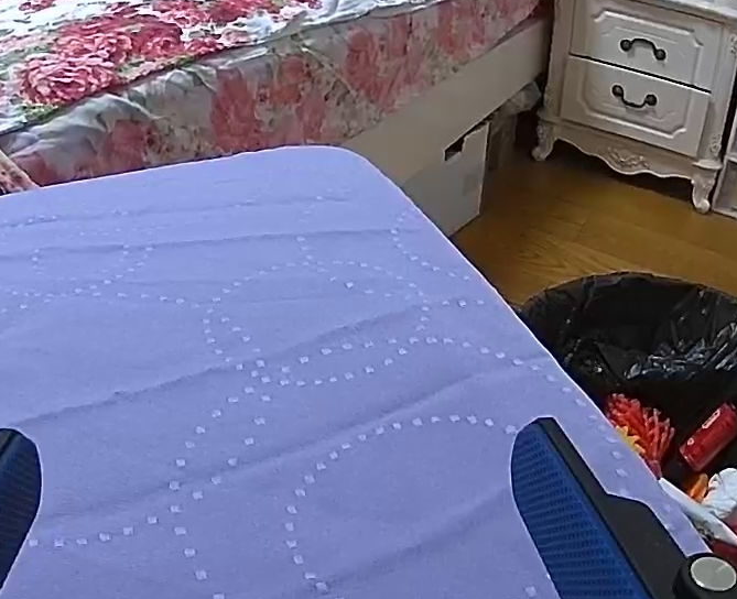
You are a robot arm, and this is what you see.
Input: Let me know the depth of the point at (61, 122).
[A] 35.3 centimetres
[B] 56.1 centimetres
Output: B
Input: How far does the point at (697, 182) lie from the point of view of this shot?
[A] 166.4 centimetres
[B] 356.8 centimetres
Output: A
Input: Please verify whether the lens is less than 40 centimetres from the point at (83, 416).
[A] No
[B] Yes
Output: B
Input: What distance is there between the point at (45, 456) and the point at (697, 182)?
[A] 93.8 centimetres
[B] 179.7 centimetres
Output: B
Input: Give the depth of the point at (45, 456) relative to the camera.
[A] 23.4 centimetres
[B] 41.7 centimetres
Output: A
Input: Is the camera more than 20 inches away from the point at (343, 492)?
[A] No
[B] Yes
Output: A
